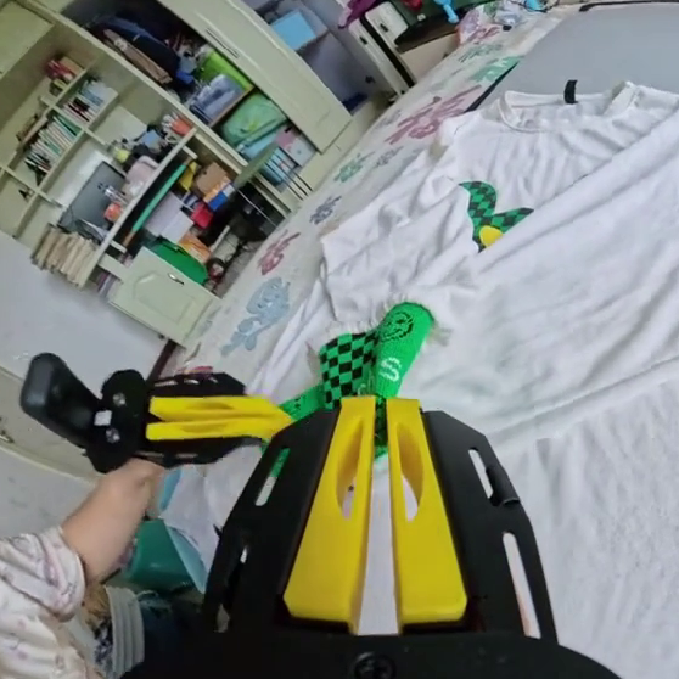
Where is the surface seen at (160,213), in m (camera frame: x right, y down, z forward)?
(-1.724, -1.263, 3.060)

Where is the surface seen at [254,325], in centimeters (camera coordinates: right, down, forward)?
(-21.2, -4.0, 86.2)

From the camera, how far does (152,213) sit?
9.871 ft

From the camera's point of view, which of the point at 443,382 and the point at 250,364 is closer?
the point at 443,382

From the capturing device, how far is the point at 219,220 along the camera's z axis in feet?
11.11

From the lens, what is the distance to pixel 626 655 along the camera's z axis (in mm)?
114

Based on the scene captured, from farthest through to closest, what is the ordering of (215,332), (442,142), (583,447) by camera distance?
(215,332)
(442,142)
(583,447)

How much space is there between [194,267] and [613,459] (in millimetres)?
3548

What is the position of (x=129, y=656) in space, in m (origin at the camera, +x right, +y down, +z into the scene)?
(-0.896, 1.158, 0.828)

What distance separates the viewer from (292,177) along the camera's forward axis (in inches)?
130.65

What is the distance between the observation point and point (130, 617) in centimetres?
98.8

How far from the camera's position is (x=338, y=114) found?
3292 mm

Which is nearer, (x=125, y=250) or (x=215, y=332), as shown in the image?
(x=215, y=332)

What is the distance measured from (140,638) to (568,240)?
5.895 feet

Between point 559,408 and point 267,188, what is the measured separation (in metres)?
3.39

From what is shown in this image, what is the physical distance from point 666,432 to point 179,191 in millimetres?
3850

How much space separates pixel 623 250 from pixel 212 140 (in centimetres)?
337.9

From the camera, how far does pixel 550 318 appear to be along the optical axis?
1.024ft

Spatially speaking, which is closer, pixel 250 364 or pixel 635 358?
pixel 635 358

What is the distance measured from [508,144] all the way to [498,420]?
1.716 ft

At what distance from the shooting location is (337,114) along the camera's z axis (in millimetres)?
3281

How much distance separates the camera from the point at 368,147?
3.630 feet

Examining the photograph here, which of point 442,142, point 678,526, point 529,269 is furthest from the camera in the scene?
point 442,142
